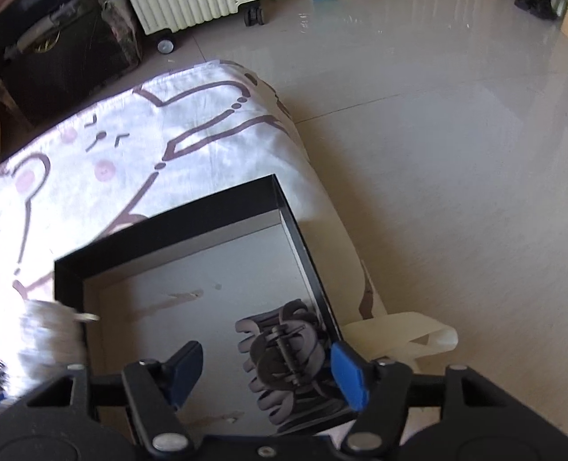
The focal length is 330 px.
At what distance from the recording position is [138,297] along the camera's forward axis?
0.272 meters

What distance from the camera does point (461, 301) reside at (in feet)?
1.357

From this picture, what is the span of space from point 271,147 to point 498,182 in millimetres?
427

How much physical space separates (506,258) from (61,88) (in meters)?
1.079

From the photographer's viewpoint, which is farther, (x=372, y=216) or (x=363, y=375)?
(x=372, y=216)

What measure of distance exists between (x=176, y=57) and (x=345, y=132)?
0.555m

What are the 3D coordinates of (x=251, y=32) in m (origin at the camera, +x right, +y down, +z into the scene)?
(-0.085, -0.564, 0.814)

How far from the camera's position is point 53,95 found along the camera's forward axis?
696 millimetres

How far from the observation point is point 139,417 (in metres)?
0.058

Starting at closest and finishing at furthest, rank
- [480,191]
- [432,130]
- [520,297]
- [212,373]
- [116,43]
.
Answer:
[212,373], [520,297], [480,191], [432,130], [116,43]

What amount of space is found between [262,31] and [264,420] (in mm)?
923

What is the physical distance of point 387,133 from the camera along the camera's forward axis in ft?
1.879

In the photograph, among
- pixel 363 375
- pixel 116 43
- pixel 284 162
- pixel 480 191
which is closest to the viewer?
pixel 363 375

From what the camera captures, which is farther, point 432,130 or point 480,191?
point 432,130

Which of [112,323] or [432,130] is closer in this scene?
[112,323]

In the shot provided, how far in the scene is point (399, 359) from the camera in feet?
0.780

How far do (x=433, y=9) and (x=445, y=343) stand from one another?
110.7 centimetres

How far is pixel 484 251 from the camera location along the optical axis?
17.49 inches

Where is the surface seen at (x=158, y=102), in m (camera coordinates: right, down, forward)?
(-0.172, -0.184, 0.417)

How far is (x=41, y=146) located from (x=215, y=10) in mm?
628

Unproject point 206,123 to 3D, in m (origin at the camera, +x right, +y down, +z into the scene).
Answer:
(-0.092, -0.131, 0.378)

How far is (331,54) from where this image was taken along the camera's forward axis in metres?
0.718

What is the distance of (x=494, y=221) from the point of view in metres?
0.466
